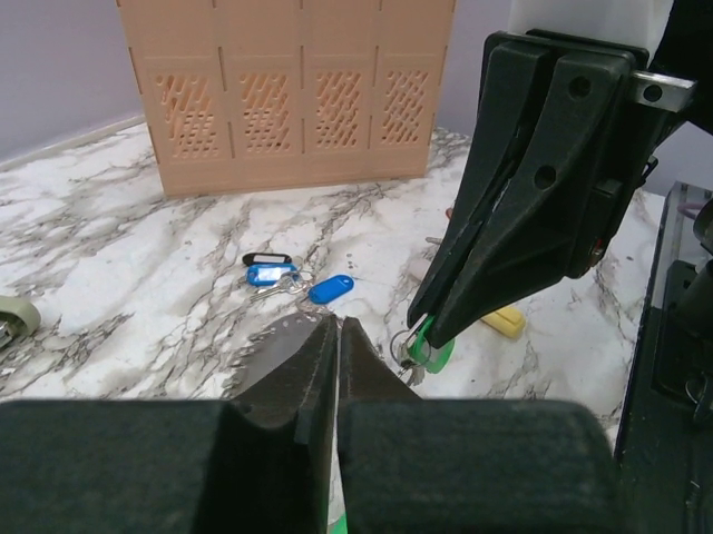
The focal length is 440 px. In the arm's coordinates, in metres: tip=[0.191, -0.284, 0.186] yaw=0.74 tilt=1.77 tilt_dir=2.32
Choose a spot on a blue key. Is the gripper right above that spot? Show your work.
Blue key: at (340, 284)
Spot straight below the gripper: (330, 530)
Offset right in the image ~ -0.002 m
Offset up in the image ~ 0.210 m
Image right, in the arm's axes = (cos(yaw), sin(yaw)) = (cos(0.74), sin(0.74)) = (0.738, 0.674)
Image up, in the arm's axes = (-sin(yaw), cos(yaw)) = (-0.674, 0.738)
Move = offset right * image right + offset up * image up = -0.002 * (0.738, 0.674) + 0.210 * (-0.674, 0.738) = (-0.143, 0.154) m
Target = tip + move = (0.191, -0.284) + (-0.143, 0.154) = (0.048, -0.130) m
Distance to move = sqrt((-0.143)**2 + 0.154**2) = 0.210 m
Lined up (within 0.02 m)? 0.210 >= 0.02, so no
